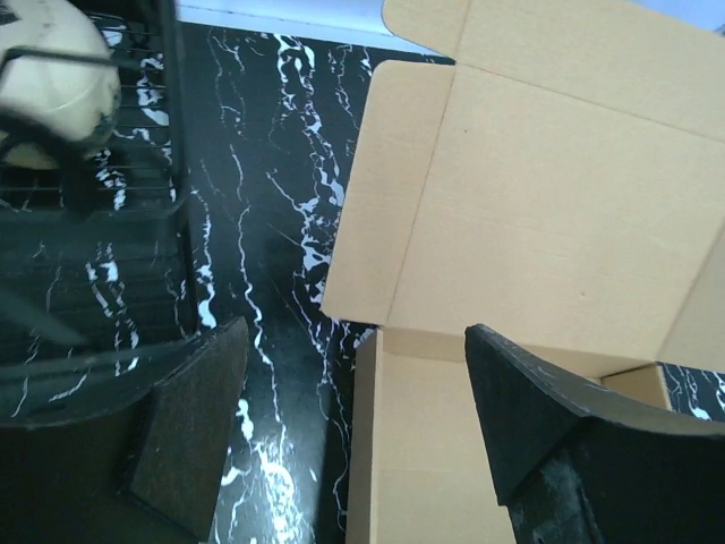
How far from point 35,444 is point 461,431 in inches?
14.73

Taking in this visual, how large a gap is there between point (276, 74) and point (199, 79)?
0.07m

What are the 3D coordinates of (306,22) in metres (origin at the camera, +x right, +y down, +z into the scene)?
(-0.060, -0.266, 0.458)

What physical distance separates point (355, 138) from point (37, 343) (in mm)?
313

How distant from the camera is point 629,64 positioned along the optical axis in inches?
10.43

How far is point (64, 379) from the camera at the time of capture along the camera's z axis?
0.950ft

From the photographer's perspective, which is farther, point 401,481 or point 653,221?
point 401,481

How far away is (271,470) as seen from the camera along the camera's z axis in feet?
1.05

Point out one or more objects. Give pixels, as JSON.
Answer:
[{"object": "wire dish rack", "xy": [126, 193]}]

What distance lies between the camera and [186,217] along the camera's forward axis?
0.35m

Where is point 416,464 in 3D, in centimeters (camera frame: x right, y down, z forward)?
(4.3, 15.4, 36.2)

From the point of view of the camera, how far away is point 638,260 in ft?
1.09

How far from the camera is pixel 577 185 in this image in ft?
0.97

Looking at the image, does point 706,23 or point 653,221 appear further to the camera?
point 706,23

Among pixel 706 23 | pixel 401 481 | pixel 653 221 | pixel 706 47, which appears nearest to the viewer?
pixel 706 47

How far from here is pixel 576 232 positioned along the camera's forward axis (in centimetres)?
31.2

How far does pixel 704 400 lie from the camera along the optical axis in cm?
51.7

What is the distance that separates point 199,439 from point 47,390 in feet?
0.81
